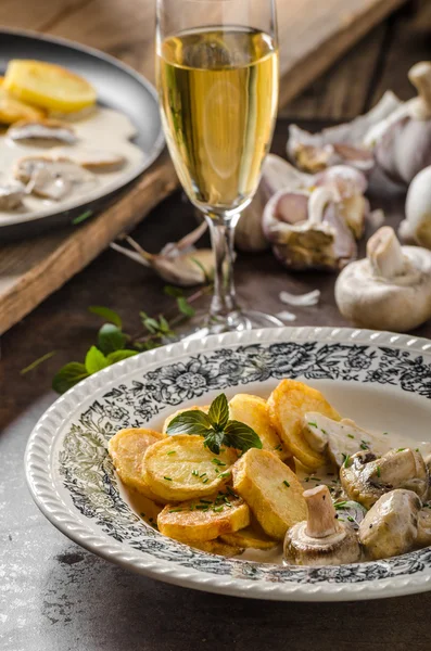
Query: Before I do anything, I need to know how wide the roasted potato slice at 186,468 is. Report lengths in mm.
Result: I'd estimate 41 mm.
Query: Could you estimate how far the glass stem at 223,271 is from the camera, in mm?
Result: Around 973 mm.
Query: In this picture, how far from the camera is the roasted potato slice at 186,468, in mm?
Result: About 744 mm from the camera.
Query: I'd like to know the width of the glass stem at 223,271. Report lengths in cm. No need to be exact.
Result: It's about 1 cm across.
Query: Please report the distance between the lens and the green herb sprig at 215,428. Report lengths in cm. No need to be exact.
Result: Roughly 76 cm from the viewpoint.
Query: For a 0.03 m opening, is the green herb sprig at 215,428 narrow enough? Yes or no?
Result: No.
